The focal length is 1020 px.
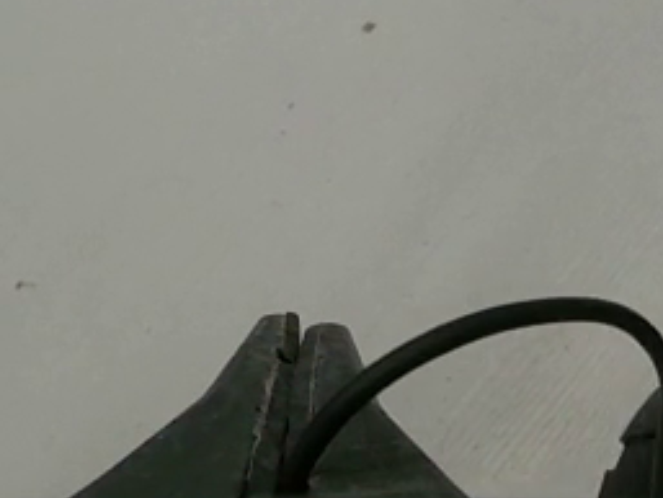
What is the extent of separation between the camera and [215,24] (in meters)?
0.513

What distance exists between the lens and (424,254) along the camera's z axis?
0.448 meters

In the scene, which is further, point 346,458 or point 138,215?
point 138,215

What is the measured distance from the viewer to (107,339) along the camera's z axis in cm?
45.7

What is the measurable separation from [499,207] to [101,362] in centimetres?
19.0

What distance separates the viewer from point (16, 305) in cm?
47.1

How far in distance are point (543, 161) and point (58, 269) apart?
0.229 m

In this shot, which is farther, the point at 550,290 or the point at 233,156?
the point at 233,156

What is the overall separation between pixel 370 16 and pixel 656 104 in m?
0.144

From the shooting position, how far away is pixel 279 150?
48.0cm

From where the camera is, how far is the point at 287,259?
1.504 feet

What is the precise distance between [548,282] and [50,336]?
0.224m

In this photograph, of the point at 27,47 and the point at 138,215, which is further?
the point at 27,47

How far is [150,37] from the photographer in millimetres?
517

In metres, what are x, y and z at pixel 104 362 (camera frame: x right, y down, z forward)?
(-0.101, 0.050, 0.454)

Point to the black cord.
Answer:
[514, 318]

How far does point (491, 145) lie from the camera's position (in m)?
0.463

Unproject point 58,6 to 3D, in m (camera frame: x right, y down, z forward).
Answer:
(-0.145, -0.128, 0.534)
